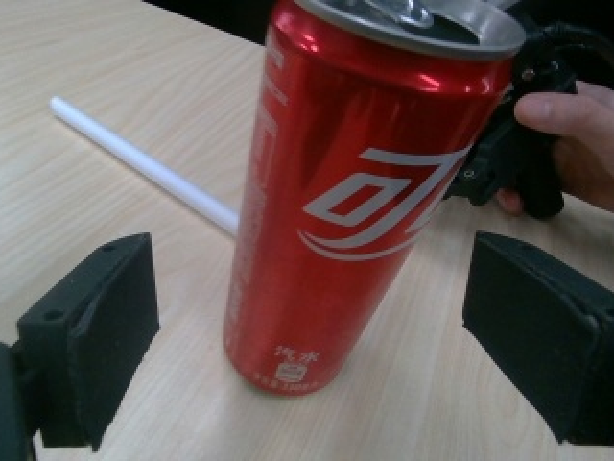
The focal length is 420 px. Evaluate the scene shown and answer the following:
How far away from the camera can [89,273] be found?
7.3 cm

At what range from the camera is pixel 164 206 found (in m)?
0.23

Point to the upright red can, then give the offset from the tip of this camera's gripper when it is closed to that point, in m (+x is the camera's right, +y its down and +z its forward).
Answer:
[350,193], offset (0.010, -0.015, -0.014)

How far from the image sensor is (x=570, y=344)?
0.07 m

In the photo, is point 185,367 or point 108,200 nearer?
point 185,367

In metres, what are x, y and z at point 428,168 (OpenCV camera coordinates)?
(0.027, -0.014, 0.097)

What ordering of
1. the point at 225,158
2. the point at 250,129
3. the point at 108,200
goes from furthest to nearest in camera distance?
the point at 250,129, the point at 225,158, the point at 108,200

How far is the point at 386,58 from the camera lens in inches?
3.20

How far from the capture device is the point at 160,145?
0.897ft

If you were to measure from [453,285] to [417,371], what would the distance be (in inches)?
2.66

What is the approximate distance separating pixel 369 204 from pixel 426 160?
0.053 ft

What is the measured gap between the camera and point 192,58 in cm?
37.9

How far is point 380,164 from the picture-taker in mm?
94

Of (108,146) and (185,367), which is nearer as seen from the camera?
(185,367)

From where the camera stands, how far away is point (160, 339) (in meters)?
0.18

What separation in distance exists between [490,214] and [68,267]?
0.27 meters

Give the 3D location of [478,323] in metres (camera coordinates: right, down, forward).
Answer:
(0.038, 0.021, 0.097)

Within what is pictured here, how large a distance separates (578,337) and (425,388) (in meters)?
0.13
